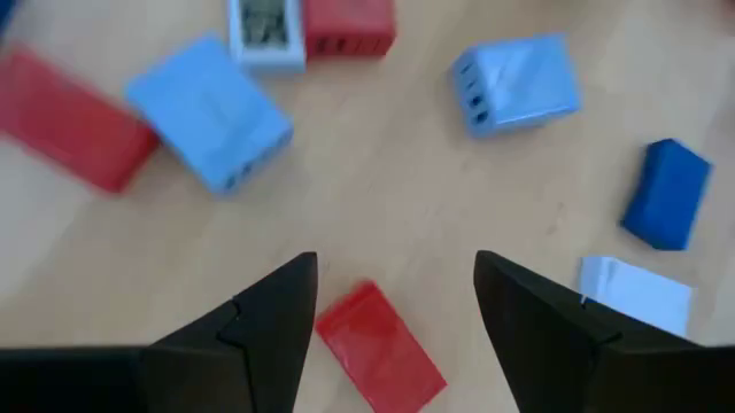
Which of the small red block at (379, 342) or the dark blue block at (665, 192) would a wiper moving downward from the image's top border reach sooner?
the dark blue block
Which side of the small red block at (379, 342), right or left in the camera view, faces away from the white block at (635, 294)?
left
Tap the small red block at (379, 342) on its side nearest the white block at (635, 294). Does it scoot left or right as the camera sees it?
left
